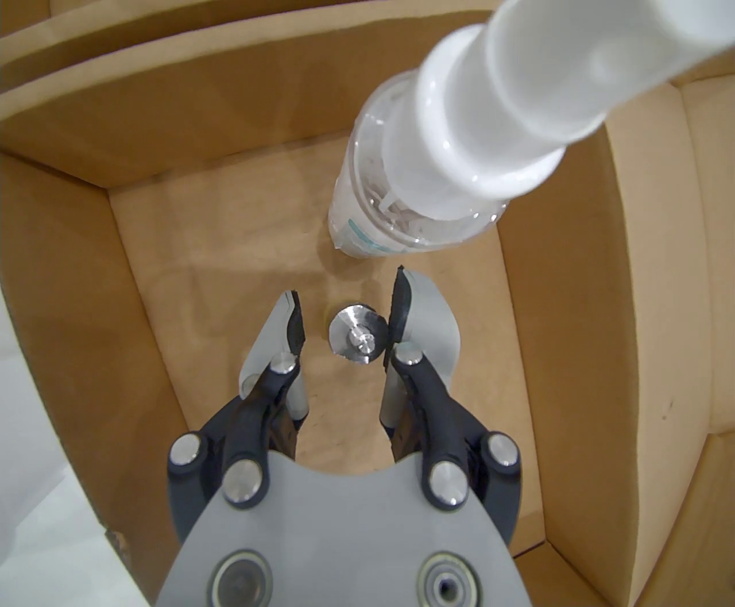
(1) Less than 5 cm between the lens and pixel (277, 92)? Answer yes or no.
Solution: No
(2) How much distance separates the camera from pixel (279, 54)?
Solution: 8.6 cm
(3) Which is the closer of the two, pixel (345, 283) or pixel (488, 173)?
Solution: Pixel (488, 173)
(4) Work out how far pixel (279, 54) is from pixel (197, 495).
Solution: 12.8 cm
(5) Please report the distance between the lens and pixel (197, 495).
Solution: 6.0 cm
(6) Estimate how far from the lens pixel (480, 188) is.
Solution: 4.3 cm
(7) distance from camera to pixel (277, 246)?
Solution: 14.9 cm
